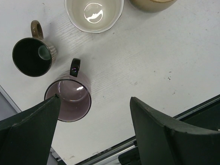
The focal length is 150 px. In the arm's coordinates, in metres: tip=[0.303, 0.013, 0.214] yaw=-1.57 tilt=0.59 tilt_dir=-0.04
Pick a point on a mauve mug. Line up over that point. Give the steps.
Mauve mug: at (68, 100)
Spot straight below the gripper: (95, 64)
Offset right in the image ≈ -0.067 m
Offset up in the image ≈ -0.084 m
Image right, in the arm's axes = (cos(yaw), sin(yaw)) = (cos(-1.57), sin(-1.57)) = (0.001, -1.000)
Image up, in the arm's axes = (-sin(yaw), cos(yaw)) = (1.000, 0.001)
Move = offset right × image right + offset up × image up = -0.067 × (0.001, -1.000) + (-0.084) × (1.000, 0.001) = (-0.084, 0.067) m
Target = tip + move = (0.303, 0.013) + (-0.084, 0.067) = (0.219, 0.080) m
Length of the move = √((-0.084)² + 0.067²) = 0.107 m
Lined up to begin with (within 0.02 m)? 0.107 ≥ 0.02, so no
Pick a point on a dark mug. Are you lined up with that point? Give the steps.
Dark mug: at (33, 56)
Spot straight below the gripper: (95, 64)
Offset right in the image ≈ -0.130 m
Offset up in the image ≈ 0.023 m
Image right, in the arm's axes = (cos(yaw), sin(yaw)) = (cos(-1.57), sin(-1.57)) = (0.001, -1.000)
Image up, in the arm's axes = (-sin(yaw), cos(yaw)) = (1.000, 0.001)
Move = offset right × image right + offset up × image up = -0.130 × (0.001, -1.000) + 0.023 × (1.000, 0.001) = (0.023, 0.130) m
Target = tip + move = (0.303, 0.013) + (0.023, 0.130) = (0.326, 0.143) m
Length of the move = √(0.023² + 0.130²) = 0.132 m
Lined up (within 0.02 m)? 0.132 ≥ 0.02, so no
